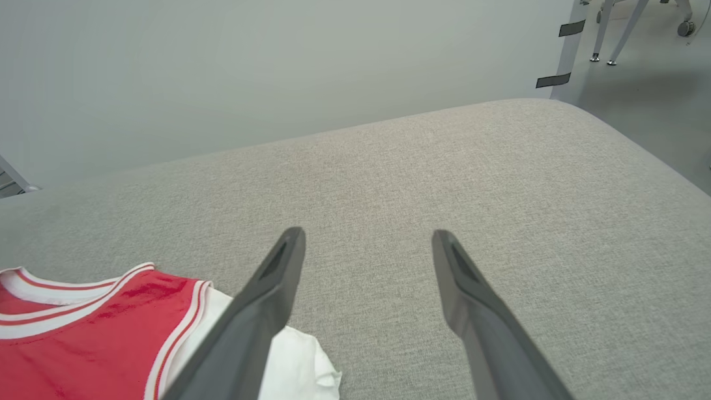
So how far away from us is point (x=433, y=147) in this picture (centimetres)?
around 36.5 centimetres
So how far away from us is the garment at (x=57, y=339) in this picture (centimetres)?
around 23.0 centimetres
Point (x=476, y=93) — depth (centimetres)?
around 64.6 centimetres
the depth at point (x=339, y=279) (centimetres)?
around 24.1 centimetres
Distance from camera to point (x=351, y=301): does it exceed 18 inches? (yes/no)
no
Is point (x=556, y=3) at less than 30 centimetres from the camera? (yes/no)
no
